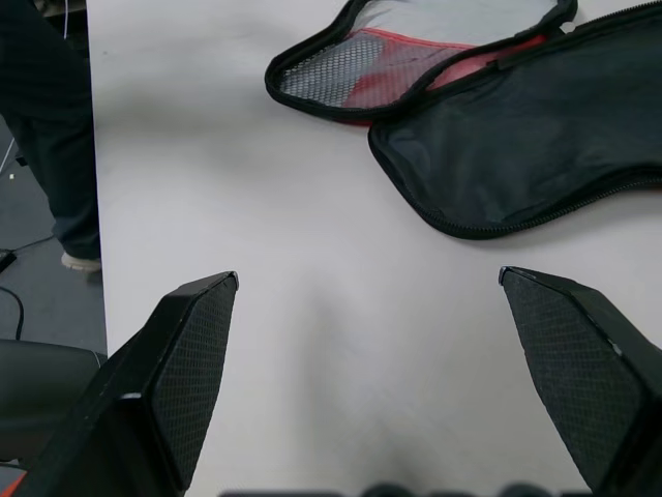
**From where the camera sits, does the point at x=123, y=245 lie nearer than the point at x=535, y=18?**
yes

**What is the depth value of the point at x=328, y=412?**
approx. 14cm

**Is the point at x=378, y=326 nearer to the camera than the point at x=470, y=94, or the other way round?**
the point at x=378, y=326

